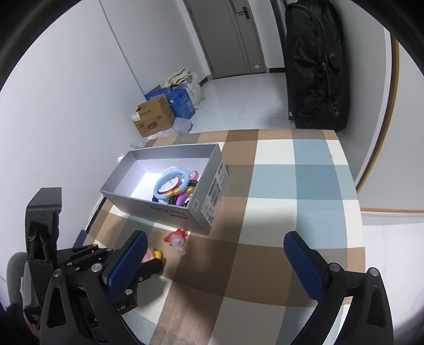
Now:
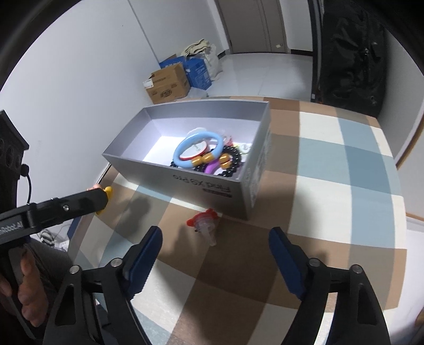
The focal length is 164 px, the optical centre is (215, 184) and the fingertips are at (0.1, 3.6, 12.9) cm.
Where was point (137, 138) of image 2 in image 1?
[126, 176]
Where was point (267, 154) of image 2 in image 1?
[223, 184]
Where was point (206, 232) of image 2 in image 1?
[177, 245]
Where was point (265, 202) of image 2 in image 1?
[221, 221]
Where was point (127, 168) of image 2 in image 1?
[120, 202]
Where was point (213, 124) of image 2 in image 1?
[181, 163]
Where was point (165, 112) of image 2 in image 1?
[146, 155]
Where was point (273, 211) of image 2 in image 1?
[227, 227]
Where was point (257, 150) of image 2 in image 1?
[206, 184]
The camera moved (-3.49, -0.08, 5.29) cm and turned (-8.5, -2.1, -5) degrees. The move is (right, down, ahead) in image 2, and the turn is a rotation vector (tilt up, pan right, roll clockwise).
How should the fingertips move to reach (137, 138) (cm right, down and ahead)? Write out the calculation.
In image 1: (126, 176)
Lens distortion: too large to triangulate
Depth by eye: about 21.3 cm
Right of the camera: about -11.5 cm
Down from the camera: about -6.6 cm
Offset = (right, down, depth) - fingertips = (-11.5, -6.6, 21.3) - (0.1, 3.6, 12.9) = (-11.6, -10.2, 8.4) cm
Between the fingers? no
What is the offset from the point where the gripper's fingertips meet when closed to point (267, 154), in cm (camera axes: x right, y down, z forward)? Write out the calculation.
In image 1: (223, 184)
Lens distortion: small
With the camera's turn undone = (223, 184) rotated by (8.5, 2.1, 5) degrees = (230, 160)
Parallax in x = 230 - 267 = -37 px
Pixels from centre = 230 - 215 = 15 px
Depth = (focal length * move right - pixels from centre * move ahead) / parallax = (164 * (-3.49) - 15 * 5.29) / (-37) = (-572.36 - 79.35) / (-37) = -651.71 / (-37) = 17.6 cm
Right of the camera: about 5.8 cm
Down from the camera: about -3.3 cm
Offset = (right, down, depth) - fingertips = (5.8, -3.3, 17.6) - (0.1, 3.6, 12.9) = (5.7, -6.9, 4.7) cm
Between the fingers? no
